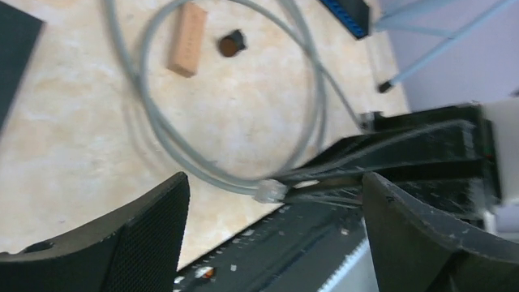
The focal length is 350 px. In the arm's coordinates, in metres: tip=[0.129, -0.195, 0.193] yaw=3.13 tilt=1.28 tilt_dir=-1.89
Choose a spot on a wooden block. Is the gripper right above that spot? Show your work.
Wooden block: pixel (186, 50)
Going straight down, the gripper lands at: (108, 206)
Gap right in the image ≈ 0.048 m
Gap up in the image ≈ 0.152 m
Image right, in the arm's axes = (cos(yaw), sin(yaw)) = (cos(3.13), sin(3.13)) = (-1.000, 0.012)
Image up, in the arm's axes = (-sin(yaw), cos(yaw)) = (-0.012, -1.000)
Move = gap right × image right + gap up × image up = 0.048 × (-1.000, 0.012) + 0.152 × (-0.012, -1.000) = (-0.050, -0.151) m
Target = tip + move = (0.129, -0.195) + (-0.050, -0.151) = (0.079, -0.346) m
Length of the move = √((-0.050)² + (-0.151)²) = 0.159 m
Lined up (within 0.02 m)? 0.159 ≥ 0.02, so no
